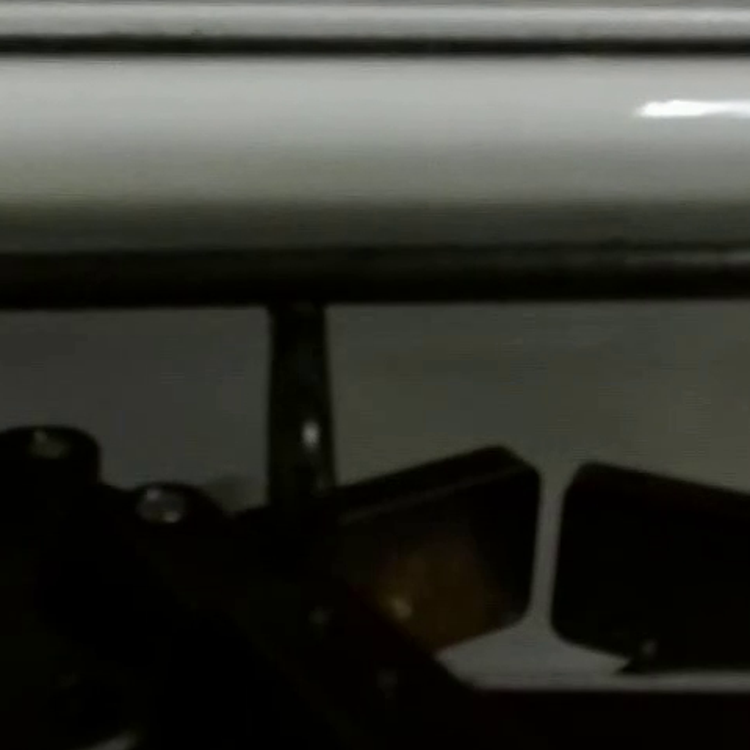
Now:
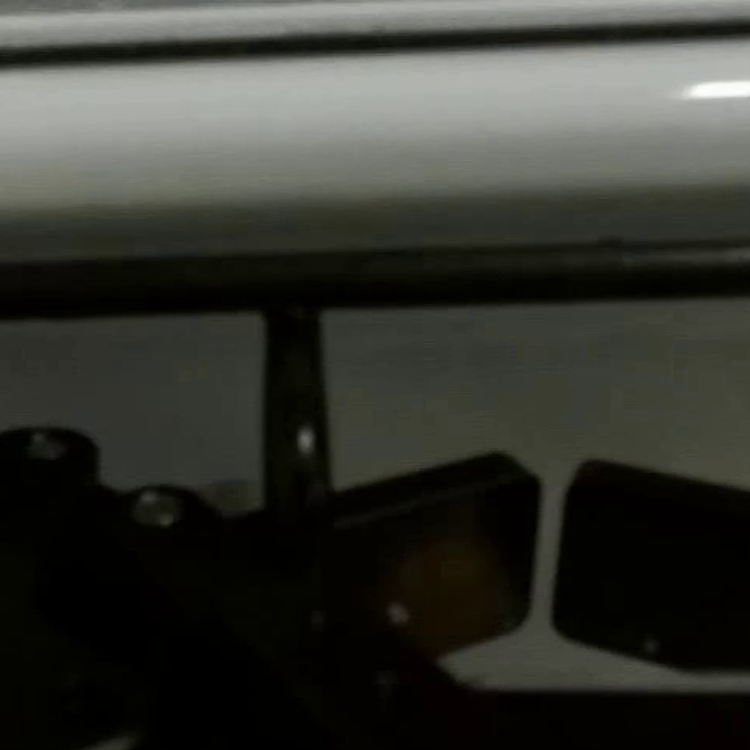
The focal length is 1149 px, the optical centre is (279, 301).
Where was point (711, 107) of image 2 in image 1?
[492, 126]
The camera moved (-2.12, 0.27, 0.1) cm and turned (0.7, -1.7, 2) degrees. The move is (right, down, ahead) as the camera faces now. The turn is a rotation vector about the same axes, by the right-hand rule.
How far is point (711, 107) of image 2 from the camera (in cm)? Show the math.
Match in image 1: (492, 126)
Lens distortion: small
Corrected for the turn = (492, 126) rotated by (-0.7, 1.7, -2) degrees = (521, 131)
Parallax in x = 521 - 711 = -190 px
Pixels from centre = 521 - 279 = 242 px
Depth = (focal length · move right - pixels from centre · move ahead) / parallax = (1149 · (-2.12) - 242 · 0.1) / (-190) = (-2435.88 - 24.2) / (-190) = -2460.08 / (-190) = 12.9 cm
